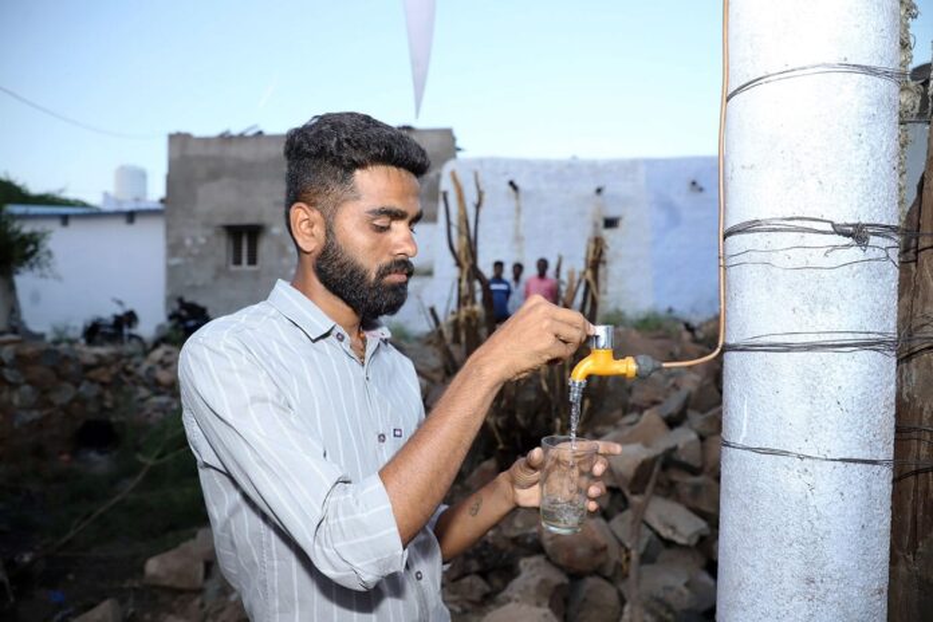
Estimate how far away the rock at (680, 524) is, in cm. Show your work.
Edges: (651, 497), (704, 536)
Physical span ≈ 34.9 cm
Apparent span = √((704 - 651)² + (536 - 497)²) = 66 px
Focal length ≈ 720 px
Distance from the camera = focal length × physical span / apparent span = 720 × 34.9 / 66 = 380.7 cm
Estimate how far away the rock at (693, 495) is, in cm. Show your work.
Edges: (673, 491), (719, 491)
Physical span ≈ 26.4 cm
Apparent span = 719 - 673 = 46 px
Distance from the camera = focal length × physical span / apparent span = 720 × 26.4 / 46 = 413.2 cm
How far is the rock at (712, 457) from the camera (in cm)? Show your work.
Edges: (716, 434), (716, 479)
Physical span ≈ 27.3 cm
Apparent span = 479 - 434 = 45 px
Distance from the camera = focal length × physical span / apparent span = 720 × 27.3 / 45 = 436.8 cm
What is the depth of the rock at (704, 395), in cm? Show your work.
Edges: (689, 398), (721, 398)
Physical span ≈ 25.1 cm
Apparent span = 721 - 689 = 32 px
Distance from the camera = focal length × physical span / apparent span = 720 × 25.1 / 32 = 564.8 cm
